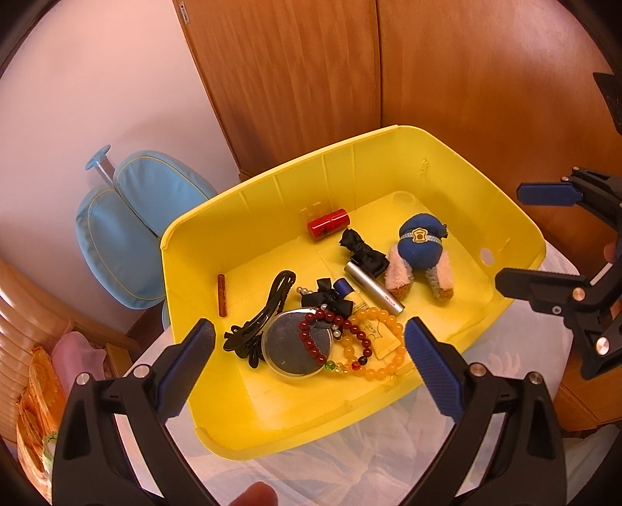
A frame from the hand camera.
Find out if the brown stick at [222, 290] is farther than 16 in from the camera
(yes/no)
no
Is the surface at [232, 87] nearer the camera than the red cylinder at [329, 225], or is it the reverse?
red cylinder at [329, 225]
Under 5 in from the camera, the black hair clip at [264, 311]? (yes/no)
no
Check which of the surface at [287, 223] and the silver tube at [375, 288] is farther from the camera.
surface at [287, 223]
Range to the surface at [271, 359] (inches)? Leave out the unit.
8.9
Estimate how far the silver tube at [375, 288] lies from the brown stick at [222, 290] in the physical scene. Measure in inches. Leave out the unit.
7.6
